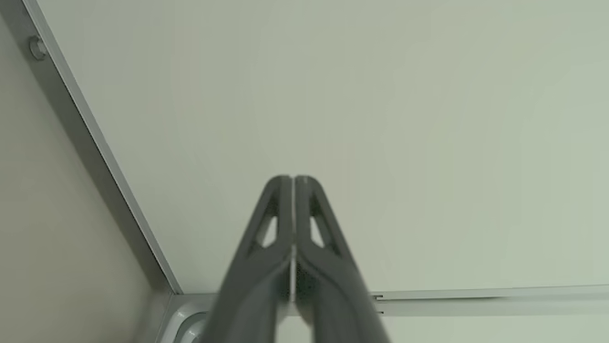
The additional distance from the camera to the spot at (101, 210), beyond the spot at (588, 161), is 148 mm.
The real-world distance between the spot at (413, 327) and the spot at (522, 134) is approximately 464 mm.
The depth of the spot at (413, 327) is 906 mm.
Checking the spot at (120, 15) against the spot at (118, 316), the one with less depth is the spot at (120, 15).
The depth of the spot at (522, 134) is 630 mm.
In camera coordinates, the spot at (323, 33) has a depth of 566 mm.
The distance from the spot at (588, 161) to the spot at (118, 316) is 815 mm.
